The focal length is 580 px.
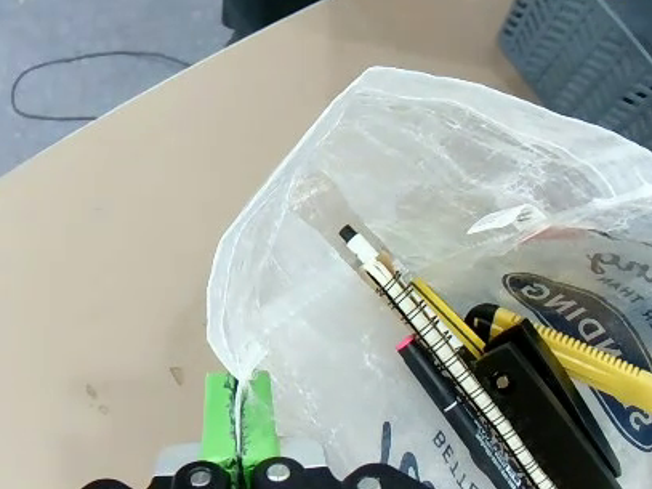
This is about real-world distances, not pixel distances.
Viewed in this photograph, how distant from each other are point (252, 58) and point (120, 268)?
7.20 inches

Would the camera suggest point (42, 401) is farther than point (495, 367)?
Yes

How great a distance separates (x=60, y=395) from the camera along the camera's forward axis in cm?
34.7

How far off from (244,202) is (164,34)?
1218 mm

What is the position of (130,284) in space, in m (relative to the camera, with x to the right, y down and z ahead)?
(-0.129, 0.027, 0.370)

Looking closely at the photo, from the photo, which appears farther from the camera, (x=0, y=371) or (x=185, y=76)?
(x=185, y=76)

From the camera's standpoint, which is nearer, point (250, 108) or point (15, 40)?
point (250, 108)

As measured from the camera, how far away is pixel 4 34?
1394mm

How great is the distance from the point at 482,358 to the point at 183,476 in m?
0.184

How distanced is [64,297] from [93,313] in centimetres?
2.4

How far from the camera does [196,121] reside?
15.85 inches

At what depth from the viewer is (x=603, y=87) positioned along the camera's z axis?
1.258 feet

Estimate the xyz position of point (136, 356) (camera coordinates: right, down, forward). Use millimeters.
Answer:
(-122, 73, 359)

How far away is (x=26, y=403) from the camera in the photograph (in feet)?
1.124

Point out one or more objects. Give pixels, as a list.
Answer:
- clear crinkly plastic shopping bag (398, 169)

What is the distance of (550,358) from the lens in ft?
0.850

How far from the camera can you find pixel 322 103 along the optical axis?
415 mm

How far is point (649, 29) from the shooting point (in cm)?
46.7
